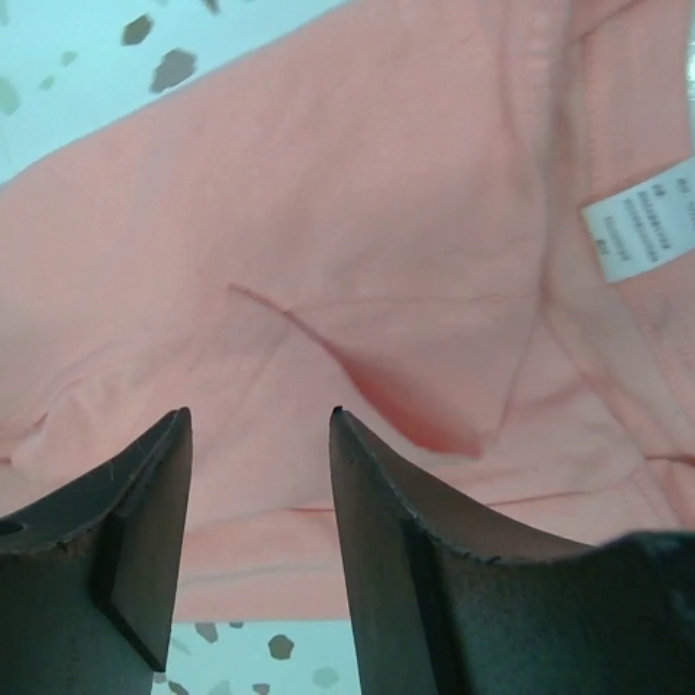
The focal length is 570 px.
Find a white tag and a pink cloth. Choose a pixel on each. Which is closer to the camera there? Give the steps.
White tag: pixel (644, 227), depth ≈ 16.9 cm
Pink cloth: pixel (341, 222), depth ≈ 20.6 cm
Comparison: 16.9 < 20.6
Closer to the camera: white tag
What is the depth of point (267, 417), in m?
0.237
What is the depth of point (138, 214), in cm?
23.1
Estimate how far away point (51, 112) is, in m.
0.235
